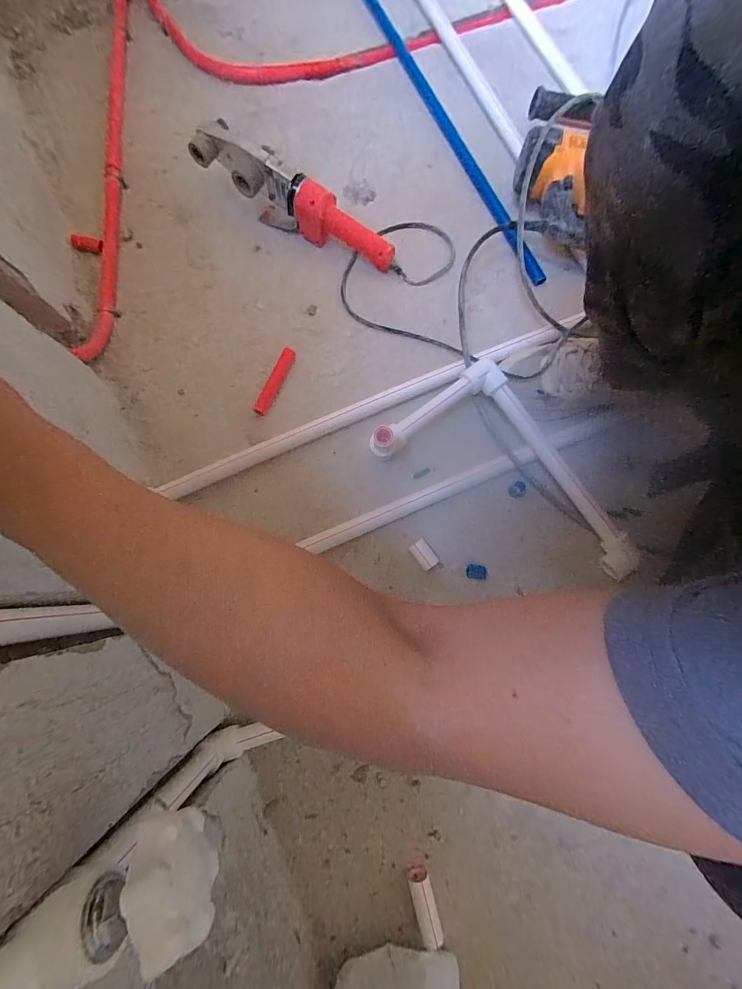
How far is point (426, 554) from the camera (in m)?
0.516
